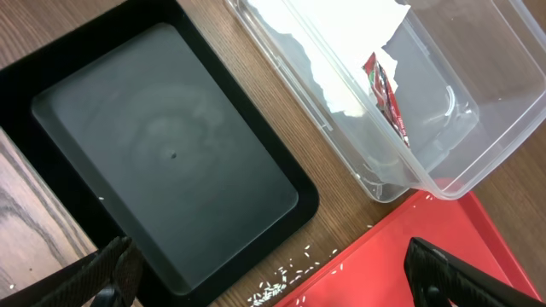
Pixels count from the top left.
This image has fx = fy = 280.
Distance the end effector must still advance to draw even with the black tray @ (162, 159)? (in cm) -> Roughly 18.5 cm
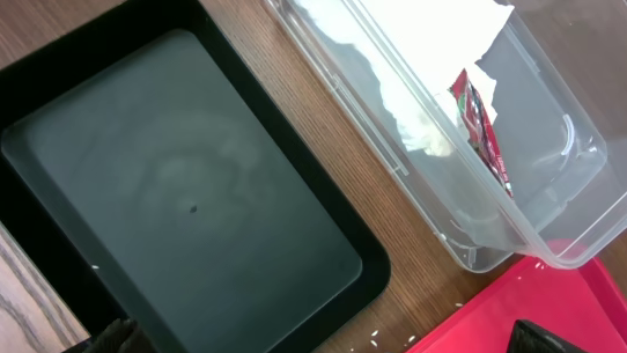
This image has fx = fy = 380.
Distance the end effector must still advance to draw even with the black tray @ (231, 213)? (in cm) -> Roughly 19.2 cm
